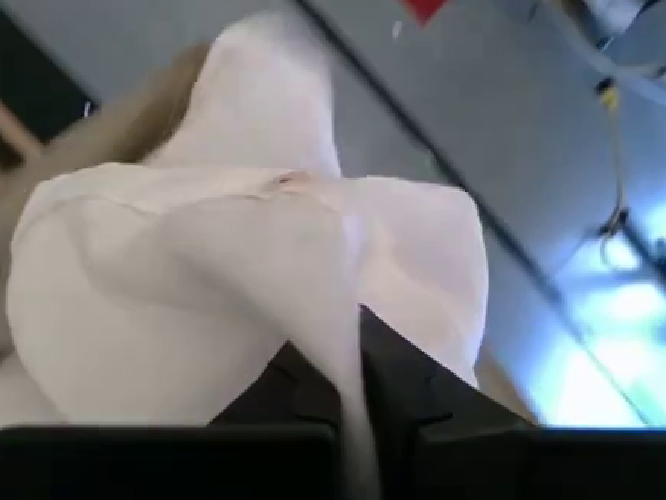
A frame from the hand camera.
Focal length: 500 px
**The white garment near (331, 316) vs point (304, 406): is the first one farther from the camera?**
Yep.

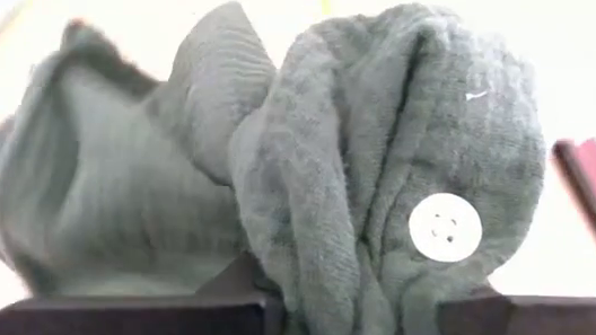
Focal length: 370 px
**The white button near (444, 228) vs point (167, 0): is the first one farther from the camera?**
Nope.

